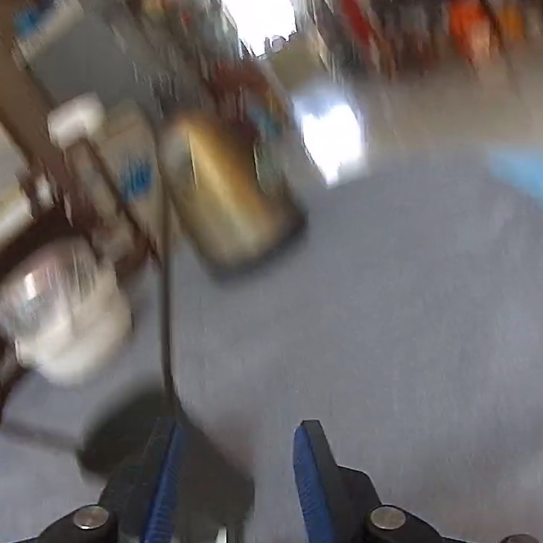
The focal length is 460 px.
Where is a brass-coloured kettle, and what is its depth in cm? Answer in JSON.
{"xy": [236, 210], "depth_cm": 53.7}
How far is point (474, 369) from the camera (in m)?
0.286
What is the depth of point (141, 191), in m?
2.222
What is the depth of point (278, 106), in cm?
418.8
